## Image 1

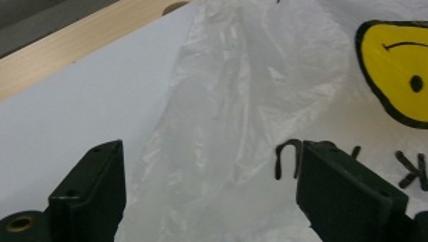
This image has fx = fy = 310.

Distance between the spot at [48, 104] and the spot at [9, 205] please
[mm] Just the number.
105
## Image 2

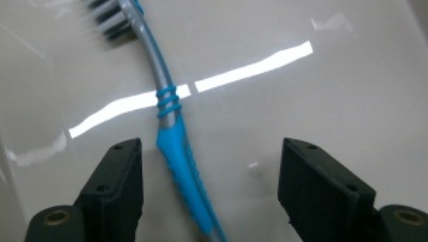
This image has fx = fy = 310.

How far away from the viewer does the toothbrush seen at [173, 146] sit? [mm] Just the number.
105
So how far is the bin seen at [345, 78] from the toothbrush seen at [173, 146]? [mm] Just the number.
76
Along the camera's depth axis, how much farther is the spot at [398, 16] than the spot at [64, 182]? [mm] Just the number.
21
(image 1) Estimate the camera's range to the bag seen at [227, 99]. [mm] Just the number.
279
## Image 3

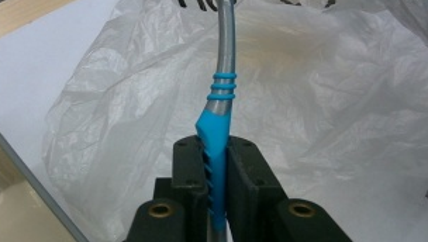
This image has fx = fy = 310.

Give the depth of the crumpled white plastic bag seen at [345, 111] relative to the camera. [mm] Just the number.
335
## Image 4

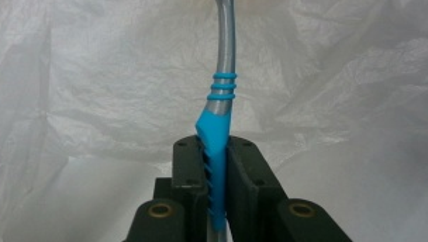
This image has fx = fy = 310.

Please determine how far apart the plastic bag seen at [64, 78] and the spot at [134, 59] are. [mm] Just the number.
56
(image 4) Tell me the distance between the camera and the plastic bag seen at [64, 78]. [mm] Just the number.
227
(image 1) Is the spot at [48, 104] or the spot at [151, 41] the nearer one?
spot at [48, 104]
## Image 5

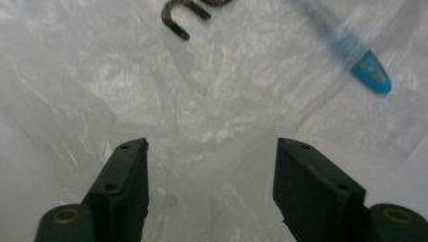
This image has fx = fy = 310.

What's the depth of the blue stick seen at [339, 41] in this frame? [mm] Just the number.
194
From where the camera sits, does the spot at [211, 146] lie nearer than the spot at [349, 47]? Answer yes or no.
yes
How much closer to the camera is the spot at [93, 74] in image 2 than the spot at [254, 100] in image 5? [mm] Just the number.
55
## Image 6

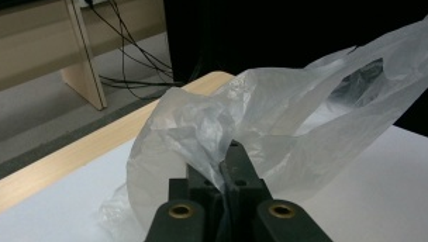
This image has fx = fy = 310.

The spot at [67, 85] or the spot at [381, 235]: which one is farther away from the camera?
spot at [67, 85]
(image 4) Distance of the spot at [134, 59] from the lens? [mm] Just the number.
239
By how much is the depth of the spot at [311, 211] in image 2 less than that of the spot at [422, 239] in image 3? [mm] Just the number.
187
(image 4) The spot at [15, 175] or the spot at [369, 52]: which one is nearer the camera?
spot at [15, 175]
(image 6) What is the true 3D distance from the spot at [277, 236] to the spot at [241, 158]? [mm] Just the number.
40
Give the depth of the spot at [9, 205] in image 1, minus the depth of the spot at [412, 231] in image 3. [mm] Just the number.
-45
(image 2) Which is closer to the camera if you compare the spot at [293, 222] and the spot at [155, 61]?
spot at [293, 222]
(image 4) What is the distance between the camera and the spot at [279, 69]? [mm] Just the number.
244
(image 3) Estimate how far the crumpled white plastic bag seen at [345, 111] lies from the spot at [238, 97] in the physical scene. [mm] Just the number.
113
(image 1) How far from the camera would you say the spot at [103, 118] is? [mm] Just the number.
275
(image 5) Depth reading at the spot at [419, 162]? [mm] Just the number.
171
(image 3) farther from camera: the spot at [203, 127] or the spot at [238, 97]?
spot at [238, 97]
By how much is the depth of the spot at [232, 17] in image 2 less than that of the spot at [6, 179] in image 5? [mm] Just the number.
22
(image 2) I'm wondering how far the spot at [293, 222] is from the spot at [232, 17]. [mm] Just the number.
84
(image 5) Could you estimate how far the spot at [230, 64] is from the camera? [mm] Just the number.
184
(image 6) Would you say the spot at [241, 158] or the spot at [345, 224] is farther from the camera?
spot at [345, 224]
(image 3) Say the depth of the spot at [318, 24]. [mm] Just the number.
410
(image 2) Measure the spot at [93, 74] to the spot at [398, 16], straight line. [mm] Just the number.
128
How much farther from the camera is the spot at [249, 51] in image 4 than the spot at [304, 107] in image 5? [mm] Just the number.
70
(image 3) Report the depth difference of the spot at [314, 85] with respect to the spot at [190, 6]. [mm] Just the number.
101
